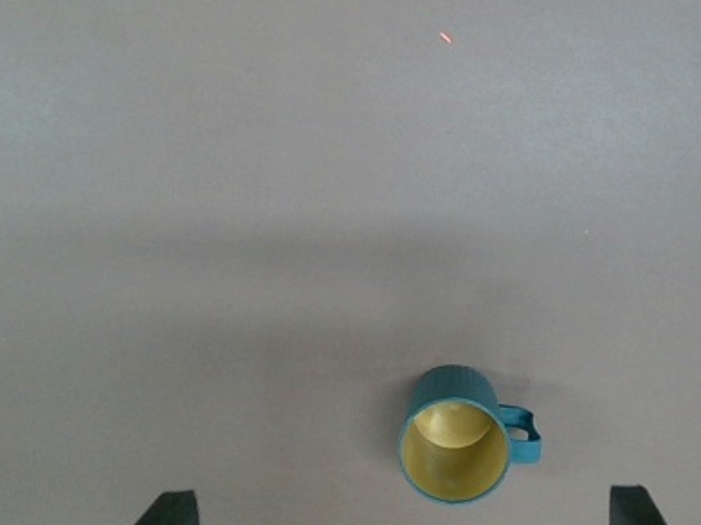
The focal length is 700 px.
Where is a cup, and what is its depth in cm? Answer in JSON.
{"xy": [460, 441], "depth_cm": 58.9}
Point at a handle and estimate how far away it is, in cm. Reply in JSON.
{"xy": [521, 446], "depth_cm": 51.4}
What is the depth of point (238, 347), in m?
0.596
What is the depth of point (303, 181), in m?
0.578
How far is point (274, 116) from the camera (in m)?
0.572
